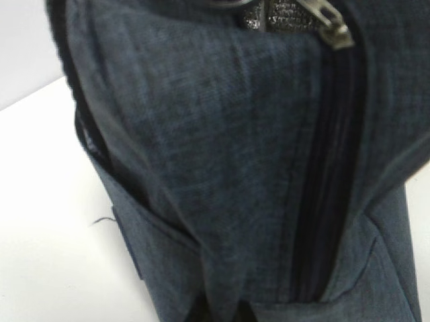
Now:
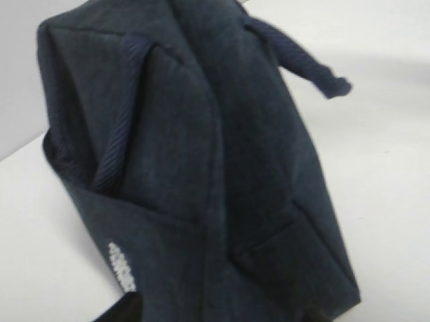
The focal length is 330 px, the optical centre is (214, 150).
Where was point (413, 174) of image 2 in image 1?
out of view
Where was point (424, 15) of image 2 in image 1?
out of view
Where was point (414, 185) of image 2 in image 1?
out of view
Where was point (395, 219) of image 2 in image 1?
out of view
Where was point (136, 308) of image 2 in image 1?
on the gripper
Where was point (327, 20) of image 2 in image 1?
out of view
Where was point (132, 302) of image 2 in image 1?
on the gripper
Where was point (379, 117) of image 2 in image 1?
out of view
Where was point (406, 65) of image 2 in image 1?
out of view
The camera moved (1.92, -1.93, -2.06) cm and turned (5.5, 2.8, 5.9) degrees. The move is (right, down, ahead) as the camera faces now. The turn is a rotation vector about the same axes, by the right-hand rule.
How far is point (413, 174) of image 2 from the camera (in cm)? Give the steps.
In image 1: out of view, so can't triangulate
Estimated depth: about 30.2 cm
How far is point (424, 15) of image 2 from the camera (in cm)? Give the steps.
In image 1: out of view, so can't triangulate
Estimated depth: about 53.0 cm
